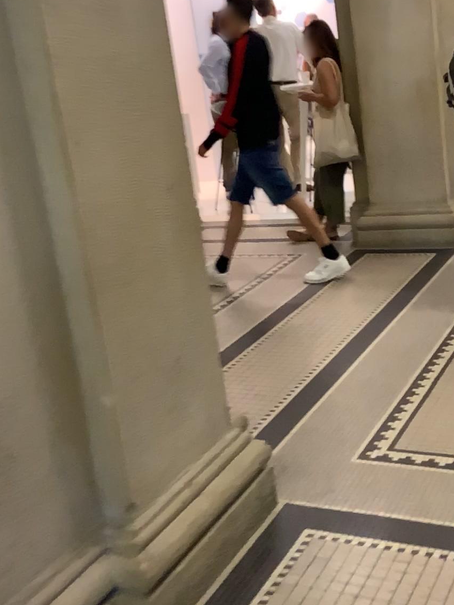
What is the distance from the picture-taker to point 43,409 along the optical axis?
2.12 m

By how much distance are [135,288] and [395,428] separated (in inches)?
52.5

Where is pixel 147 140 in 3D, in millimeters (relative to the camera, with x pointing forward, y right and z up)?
(2314, -217, 441)

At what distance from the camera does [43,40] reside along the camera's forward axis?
195 centimetres

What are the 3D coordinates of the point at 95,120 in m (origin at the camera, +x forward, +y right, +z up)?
(2.11, -0.33, 0.45)

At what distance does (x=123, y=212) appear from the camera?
7.31ft

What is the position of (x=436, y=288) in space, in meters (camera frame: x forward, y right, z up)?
(4.73, 1.16, 0.07)

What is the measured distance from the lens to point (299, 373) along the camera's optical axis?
12.5 ft

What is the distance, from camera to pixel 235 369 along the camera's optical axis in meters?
3.95

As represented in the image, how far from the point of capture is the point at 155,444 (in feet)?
7.83

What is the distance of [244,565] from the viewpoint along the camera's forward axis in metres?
2.51

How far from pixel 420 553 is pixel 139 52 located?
5.21ft

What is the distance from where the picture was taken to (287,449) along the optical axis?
10.3 feet

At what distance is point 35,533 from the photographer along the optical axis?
2.10 meters
